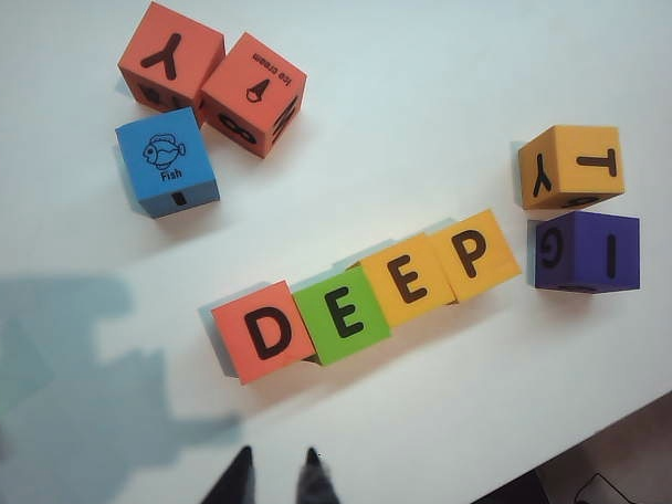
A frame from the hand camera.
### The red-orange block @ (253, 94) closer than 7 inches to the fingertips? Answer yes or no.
No.

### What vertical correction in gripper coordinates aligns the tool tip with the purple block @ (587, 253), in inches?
down: 3.3

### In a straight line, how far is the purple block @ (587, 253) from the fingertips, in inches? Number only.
12.7

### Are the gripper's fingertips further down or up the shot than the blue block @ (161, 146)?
Down.

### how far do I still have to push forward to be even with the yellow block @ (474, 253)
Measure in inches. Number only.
9.4

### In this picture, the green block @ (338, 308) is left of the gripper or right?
right

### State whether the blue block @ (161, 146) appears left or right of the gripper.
left

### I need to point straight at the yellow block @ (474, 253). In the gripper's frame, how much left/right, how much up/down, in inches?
right: 4.2; down: 3.1

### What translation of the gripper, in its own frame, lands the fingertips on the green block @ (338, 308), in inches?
right: 0.6; down: 3.9; forward: 8.0

